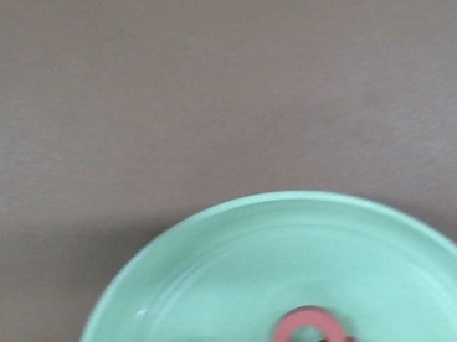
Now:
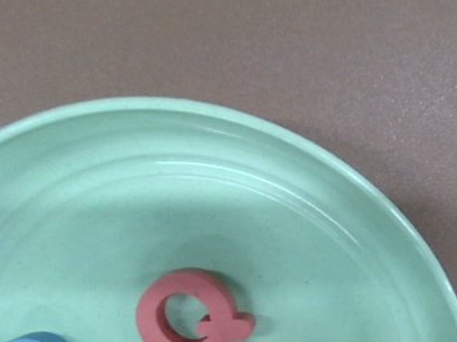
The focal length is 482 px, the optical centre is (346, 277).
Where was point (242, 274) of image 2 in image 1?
[348, 308]
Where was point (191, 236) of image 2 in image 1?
[310, 281]
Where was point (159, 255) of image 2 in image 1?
[285, 297]
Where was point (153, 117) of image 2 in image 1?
[291, 201]
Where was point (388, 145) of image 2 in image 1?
[454, 207]
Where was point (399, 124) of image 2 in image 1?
out of view
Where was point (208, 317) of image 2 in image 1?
out of view
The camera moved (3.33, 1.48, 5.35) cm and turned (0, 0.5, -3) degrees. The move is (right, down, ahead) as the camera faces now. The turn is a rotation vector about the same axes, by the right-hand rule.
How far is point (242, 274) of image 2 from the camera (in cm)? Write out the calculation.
Same point in image 1: (348, 308)
Lens distortion: small
With the camera's turn undone = (348, 308) rotated by (0, -0.5, 3) degrees = (342, 308)
Disparity in x = 342 - 242 = 100 px
Pixels from centre = 342 - 346 = -4 px
Depth = (focal length * move right - pixels from centre * move ahead) / disparity = (482 * 3.33 - (-4) * 5.35) / 100 = (1605.06 - (-21.4)) / 100 = 1626.46 / 100 = 16.3 cm
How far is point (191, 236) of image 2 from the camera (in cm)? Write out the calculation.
Same point in image 1: (310, 281)
Lens distortion: small
With the camera's turn undone = (310, 281) rotated by (0, -0.5, 3) degrees = (306, 279)
Disparity in x = 306 - 191 = 115 px
Pixels from centre = 306 - 346 = -40 px
Depth = (focal length * move right - pixels from centre * move ahead) / disparity = (482 * 3.33 - (-40) * 5.35) / 115 = (1605.06 - (-214)) / 115 = 1819.06 / 115 = 15.8 cm
